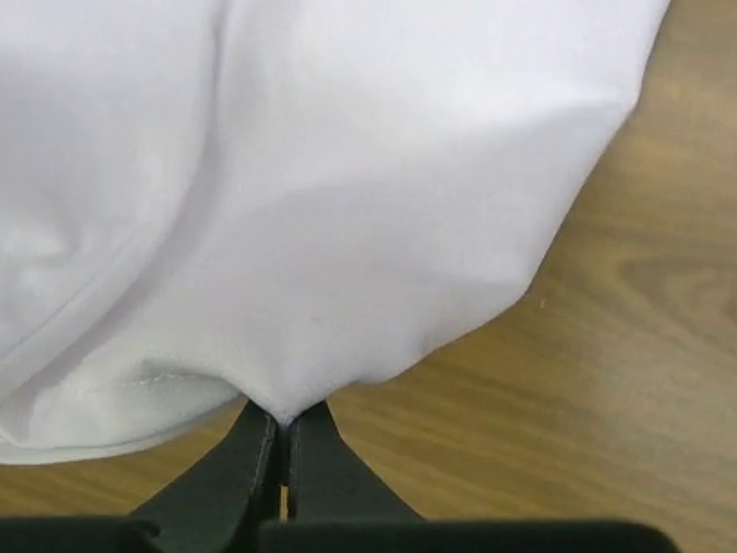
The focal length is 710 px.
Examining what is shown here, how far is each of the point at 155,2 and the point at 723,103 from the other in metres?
0.16

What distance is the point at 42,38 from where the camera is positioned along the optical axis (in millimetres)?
213

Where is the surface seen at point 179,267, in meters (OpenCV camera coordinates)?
(-0.055, -0.003, 0.201)

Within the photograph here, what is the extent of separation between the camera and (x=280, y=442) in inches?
4.38

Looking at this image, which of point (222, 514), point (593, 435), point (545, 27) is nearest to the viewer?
point (222, 514)

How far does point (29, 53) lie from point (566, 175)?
0.16 metres

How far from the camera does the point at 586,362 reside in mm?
212

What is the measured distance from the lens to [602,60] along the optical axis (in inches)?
7.52

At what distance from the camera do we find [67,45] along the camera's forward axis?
21.2 cm

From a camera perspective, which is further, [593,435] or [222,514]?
[593,435]

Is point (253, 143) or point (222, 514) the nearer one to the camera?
point (222, 514)

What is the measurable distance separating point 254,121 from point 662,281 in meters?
0.12

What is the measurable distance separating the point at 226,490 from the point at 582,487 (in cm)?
16.1

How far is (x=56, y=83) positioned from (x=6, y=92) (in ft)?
0.05

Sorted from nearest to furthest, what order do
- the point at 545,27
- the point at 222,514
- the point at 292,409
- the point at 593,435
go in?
the point at 222,514 < the point at 292,409 < the point at 545,27 < the point at 593,435

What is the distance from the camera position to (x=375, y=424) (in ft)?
0.74

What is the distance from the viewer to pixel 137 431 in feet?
0.46

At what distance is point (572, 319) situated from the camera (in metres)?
0.21

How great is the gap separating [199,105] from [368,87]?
4.9cm

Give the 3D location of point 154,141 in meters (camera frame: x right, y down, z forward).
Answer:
(-0.063, -0.040, 0.206)

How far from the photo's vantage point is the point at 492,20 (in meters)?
0.19

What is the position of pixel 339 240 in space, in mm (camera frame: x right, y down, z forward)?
(-8, -10, 197)

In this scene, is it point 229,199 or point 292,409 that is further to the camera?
point 229,199
